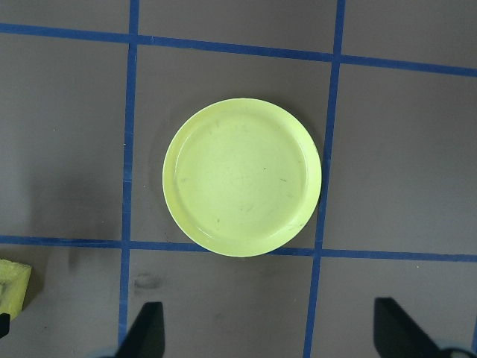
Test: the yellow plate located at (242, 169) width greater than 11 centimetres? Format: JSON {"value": true}
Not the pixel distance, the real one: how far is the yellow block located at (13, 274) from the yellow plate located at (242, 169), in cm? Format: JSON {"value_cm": 28.2}
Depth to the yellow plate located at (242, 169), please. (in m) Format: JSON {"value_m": 0.413}
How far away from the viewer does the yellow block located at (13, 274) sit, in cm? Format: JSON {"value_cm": 38.2}
